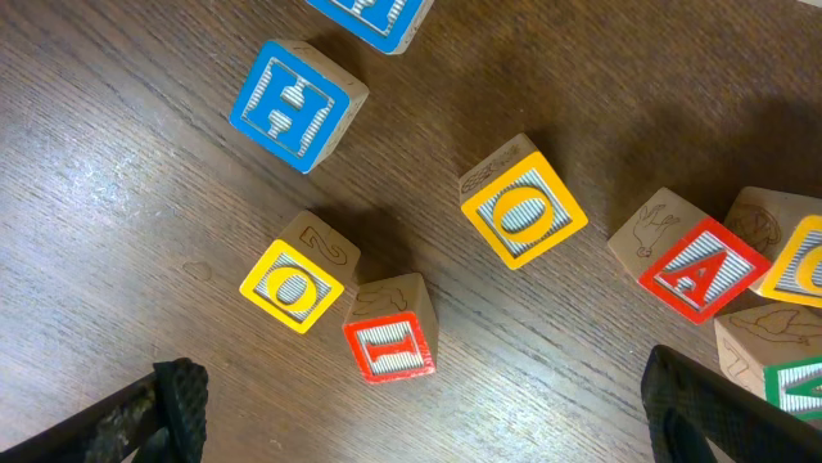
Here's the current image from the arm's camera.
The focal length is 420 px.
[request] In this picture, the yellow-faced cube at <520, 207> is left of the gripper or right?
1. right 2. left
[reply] 1.
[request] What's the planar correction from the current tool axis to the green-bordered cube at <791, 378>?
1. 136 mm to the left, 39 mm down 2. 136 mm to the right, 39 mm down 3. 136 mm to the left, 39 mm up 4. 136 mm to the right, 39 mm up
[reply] 2.
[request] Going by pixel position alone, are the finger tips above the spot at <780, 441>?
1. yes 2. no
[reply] 1.
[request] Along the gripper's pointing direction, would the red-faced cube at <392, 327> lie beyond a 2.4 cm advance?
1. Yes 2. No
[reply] 1.
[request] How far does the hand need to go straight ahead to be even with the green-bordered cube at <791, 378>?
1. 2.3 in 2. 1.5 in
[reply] 2.
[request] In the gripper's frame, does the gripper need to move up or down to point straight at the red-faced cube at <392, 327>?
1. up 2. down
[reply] 2.
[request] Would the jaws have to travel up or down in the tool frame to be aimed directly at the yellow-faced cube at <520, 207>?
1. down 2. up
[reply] 2.
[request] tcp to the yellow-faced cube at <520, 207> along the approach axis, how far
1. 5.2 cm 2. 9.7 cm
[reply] 1.
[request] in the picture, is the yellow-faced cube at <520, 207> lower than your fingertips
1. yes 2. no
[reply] 2.
